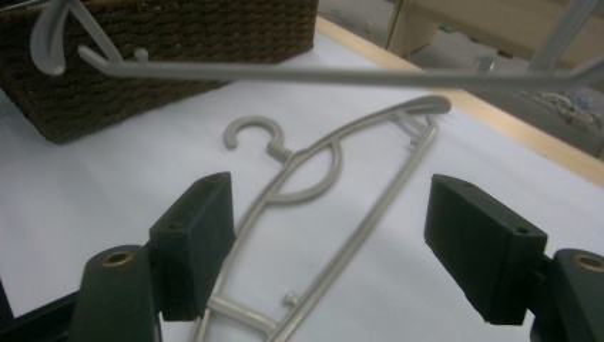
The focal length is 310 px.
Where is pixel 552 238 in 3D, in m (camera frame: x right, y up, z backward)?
(0.241, -0.065, -0.296)

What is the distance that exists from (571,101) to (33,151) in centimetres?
237.3

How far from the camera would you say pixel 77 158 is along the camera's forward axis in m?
0.303

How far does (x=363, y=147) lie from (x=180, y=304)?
1.006 feet

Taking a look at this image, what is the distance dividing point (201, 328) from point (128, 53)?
0.265 meters

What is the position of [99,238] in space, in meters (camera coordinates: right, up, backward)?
(-0.165, -0.055, -0.251)

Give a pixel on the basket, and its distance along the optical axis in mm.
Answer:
(178, 43), 336 mm

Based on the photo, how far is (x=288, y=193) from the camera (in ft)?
0.972

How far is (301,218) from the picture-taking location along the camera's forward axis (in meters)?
0.283

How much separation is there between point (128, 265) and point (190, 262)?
1.2 centimetres

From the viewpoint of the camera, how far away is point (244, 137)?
13.68 inches

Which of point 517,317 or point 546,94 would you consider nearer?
point 517,317

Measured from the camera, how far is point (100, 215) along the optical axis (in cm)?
26.5

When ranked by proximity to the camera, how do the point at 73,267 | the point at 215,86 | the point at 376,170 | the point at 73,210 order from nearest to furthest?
the point at 73,267 → the point at 73,210 → the point at 376,170 → the point at 215,86

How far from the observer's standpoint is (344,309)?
23.2 centimetres

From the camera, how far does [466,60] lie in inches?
79.79

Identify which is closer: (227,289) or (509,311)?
(509,311)

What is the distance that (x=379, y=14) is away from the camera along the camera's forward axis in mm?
2362
